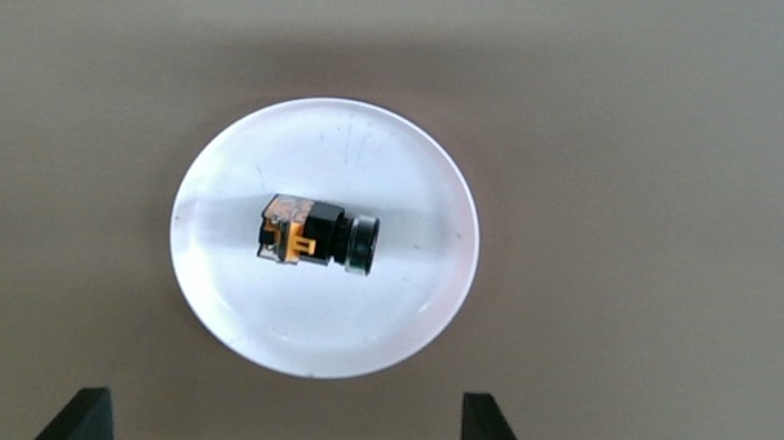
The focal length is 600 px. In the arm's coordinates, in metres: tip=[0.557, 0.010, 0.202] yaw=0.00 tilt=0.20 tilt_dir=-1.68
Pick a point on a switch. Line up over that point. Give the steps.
Switch: at (319, 237)
Where the gripper would land: (317, 180)
Offset right in the image: about 0.002 m
Offset up in the image: about -0.022 m
Image right, in the arm's axes = (cos(yaw), sin(yaw)) = (cos(0.00), sin(0.00)) = (1.000, 0.000)
Image up, in the arm's axes = (-sin(yaw), cos(yaw)) = (0.000, 1.000)
Move = offset right * image right + offset up * image up = 0.002 * (1.000, 0.000) + (-0.022) * (0.000, 1.000) = (0.002, -0.022) m
Target = tip + move = (0.557, 0.010) + (0.002, -0.022) = (0.559, -0.012) m
Length of the move = sqrt(0.002^2 + (-0.022)^2) = 0.022 m
Lined up before the move (within 0.02 m)? 0.022 >= 0.02, so no
